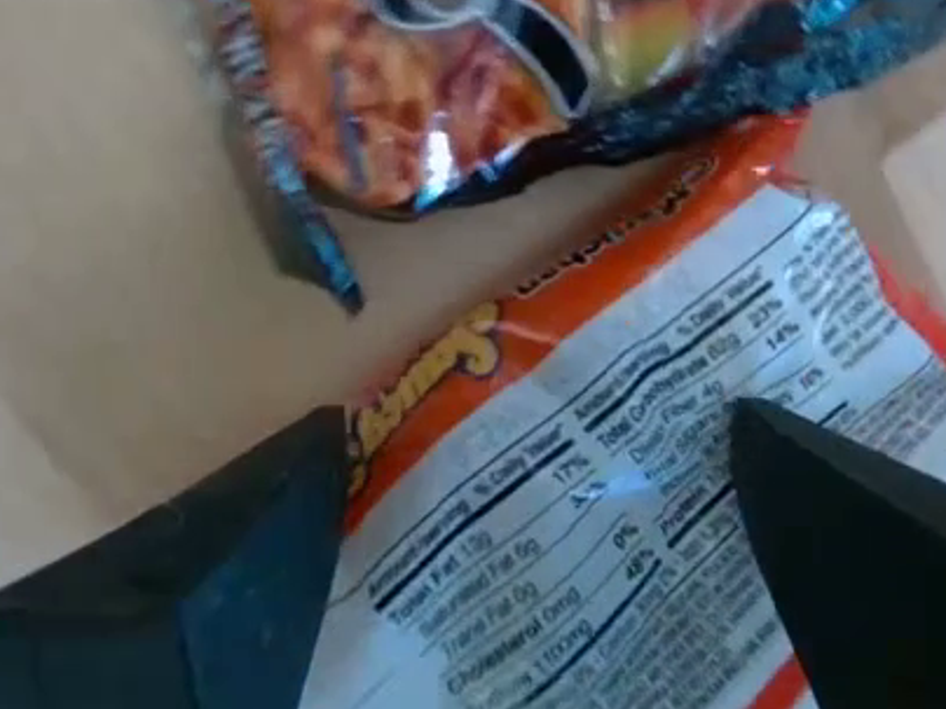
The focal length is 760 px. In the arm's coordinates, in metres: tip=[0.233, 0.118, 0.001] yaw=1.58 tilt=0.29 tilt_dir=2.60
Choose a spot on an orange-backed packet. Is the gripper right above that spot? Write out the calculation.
Orange-backed packet: at (710, 522)
Going straight down, the gripper lands at: (545, 439)
Gap right in the picture ≈ 0.021 m
Gap up in the picture ≈ -0.009 m
Picture right, in the arm's axes = (cos(yaw), sin(yaw)) = (cos(1.58), sin(1.58)) = (-0.009, 1.000)
Picture up, in the arm's axes = (-sin(yaw), cos(yaw)) = (-1.000, -0.009)
Move = gap right × picture right + gap up × picture up = 0.021 × (-0.009, 1.000) + (-0.009) × (-1.000, -0.009) = (0.009, 0.021) m
New position = tip + move = (0.233, 0.118) + (0.009, 0.021) = (0.242, 0.139) m
Length of the move = √(0.009² + 0.021²) = 0.023 m
Lined up (within 0.02 m)? 0.023 ≥ 0.02, so no
